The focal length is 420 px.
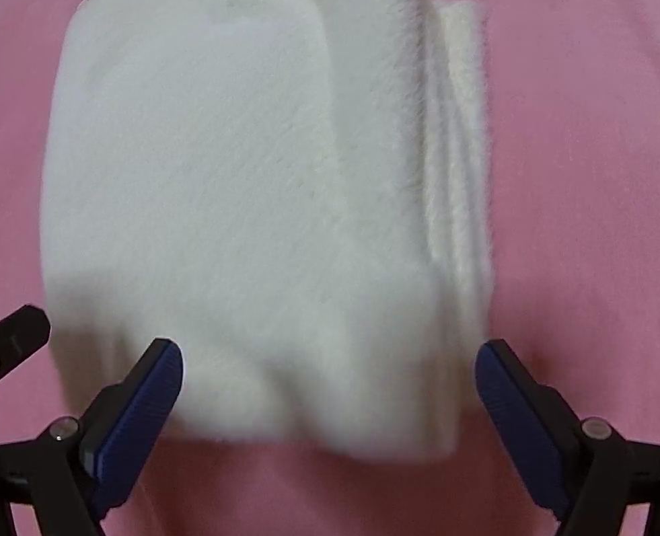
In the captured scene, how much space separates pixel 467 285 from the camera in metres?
0.190

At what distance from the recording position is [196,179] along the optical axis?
0.202m

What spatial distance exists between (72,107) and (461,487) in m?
0.338

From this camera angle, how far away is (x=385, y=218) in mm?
181

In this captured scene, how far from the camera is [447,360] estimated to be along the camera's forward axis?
18.3 centimetres

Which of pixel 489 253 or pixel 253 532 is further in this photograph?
pixel 253 532

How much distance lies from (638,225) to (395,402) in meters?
0.150

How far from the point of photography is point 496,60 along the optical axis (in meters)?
0.185

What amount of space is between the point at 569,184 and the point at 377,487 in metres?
0.186

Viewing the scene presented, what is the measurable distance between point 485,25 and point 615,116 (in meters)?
0.087

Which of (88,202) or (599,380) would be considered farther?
(88,202)

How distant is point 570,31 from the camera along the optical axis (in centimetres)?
17.0

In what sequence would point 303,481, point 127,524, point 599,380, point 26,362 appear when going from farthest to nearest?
point 26,362, point 127,524, point 303,481, point 599,380

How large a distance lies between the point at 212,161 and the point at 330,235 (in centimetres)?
7.4

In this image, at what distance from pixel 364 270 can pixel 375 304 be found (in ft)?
0.052

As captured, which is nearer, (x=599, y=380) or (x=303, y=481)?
(x=599, y=380)

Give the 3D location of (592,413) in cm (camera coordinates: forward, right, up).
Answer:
(17.1, 13.3, -7.8)

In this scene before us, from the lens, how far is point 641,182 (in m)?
0.162

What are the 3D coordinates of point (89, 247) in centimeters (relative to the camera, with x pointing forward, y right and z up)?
(21.7, -14.5, 1.0)

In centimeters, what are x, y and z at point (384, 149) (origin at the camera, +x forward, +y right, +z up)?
(18.1, 2.5, 5.4)

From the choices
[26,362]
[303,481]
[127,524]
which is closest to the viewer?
[303,481]

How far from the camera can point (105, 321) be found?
0.714 ft

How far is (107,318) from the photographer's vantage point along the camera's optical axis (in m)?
0.217
